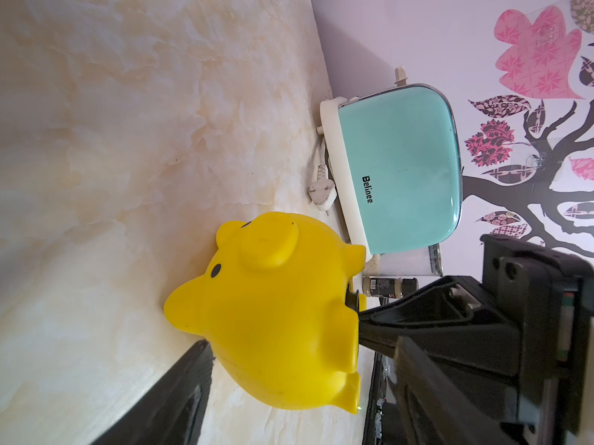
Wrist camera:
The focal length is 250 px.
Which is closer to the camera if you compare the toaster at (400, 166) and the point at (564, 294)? Comparing the toaster at (400, 166) with the point at (564, 294), the nearer to the camera is the point at (564, 294).
